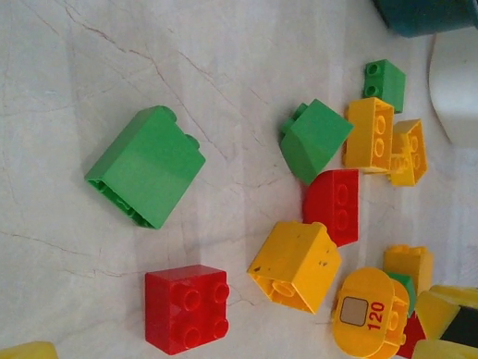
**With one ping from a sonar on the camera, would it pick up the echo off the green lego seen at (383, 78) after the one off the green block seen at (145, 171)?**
Yes.

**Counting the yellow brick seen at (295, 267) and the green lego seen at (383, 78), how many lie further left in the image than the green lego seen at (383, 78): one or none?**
One.

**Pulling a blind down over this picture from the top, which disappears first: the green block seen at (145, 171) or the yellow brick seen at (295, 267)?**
The green block.

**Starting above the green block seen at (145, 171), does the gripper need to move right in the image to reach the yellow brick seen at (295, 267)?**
Yes.

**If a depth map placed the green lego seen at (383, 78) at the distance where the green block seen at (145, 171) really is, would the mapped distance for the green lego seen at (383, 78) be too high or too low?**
Too low.

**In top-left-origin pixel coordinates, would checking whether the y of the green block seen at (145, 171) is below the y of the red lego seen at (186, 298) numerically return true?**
Yes.

